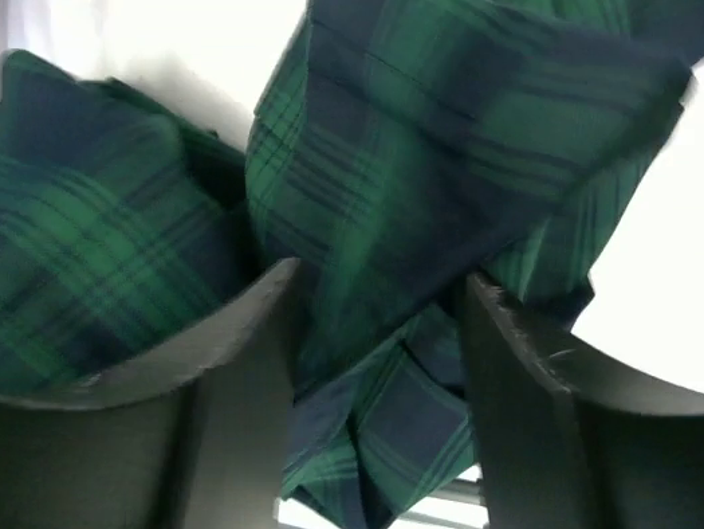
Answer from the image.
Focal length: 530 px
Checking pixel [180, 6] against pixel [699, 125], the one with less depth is pixel [699, 125].
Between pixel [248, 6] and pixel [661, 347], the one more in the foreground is pixel [661, 347].
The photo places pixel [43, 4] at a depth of 0.391 m.
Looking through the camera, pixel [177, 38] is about 0.383 m away.
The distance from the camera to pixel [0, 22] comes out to 0.404 m.
